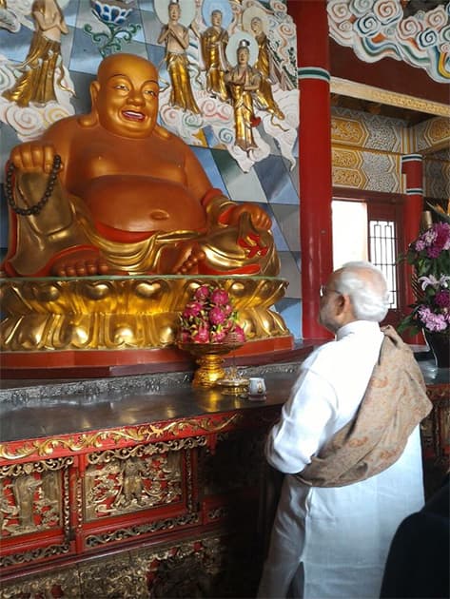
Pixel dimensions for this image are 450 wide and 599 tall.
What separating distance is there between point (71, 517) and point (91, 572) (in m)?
0.17

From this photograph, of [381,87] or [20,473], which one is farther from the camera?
[381,87]

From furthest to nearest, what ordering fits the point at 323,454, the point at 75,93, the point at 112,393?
the point at 75,93 > the point at 112,393 > the point at 323,454

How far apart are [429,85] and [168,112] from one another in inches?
104

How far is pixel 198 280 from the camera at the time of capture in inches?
105

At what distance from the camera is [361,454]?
1263 mm

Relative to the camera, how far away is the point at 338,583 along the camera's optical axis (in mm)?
1344

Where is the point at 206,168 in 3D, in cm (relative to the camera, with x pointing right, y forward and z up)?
(-13, 395, 96)

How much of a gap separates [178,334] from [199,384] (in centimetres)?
28

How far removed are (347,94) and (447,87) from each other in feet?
3.59

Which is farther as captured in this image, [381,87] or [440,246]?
[381,87]

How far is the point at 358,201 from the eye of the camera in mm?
7012

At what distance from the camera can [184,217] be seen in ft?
10.2

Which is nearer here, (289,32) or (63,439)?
(63,439)

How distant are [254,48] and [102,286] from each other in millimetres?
2514

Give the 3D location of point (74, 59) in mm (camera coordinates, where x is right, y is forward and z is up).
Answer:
(-980, 3523, 1567)

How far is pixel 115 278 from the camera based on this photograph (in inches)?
99.3

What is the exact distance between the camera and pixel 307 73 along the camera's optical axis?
418cm

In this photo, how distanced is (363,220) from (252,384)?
6477 mm

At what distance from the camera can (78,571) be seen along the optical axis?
1.55 metres

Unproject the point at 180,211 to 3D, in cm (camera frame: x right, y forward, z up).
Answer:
(-26, 311, 51)

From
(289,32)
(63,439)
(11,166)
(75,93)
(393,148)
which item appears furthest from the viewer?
(393,148)

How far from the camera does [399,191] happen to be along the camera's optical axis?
729 centimetres
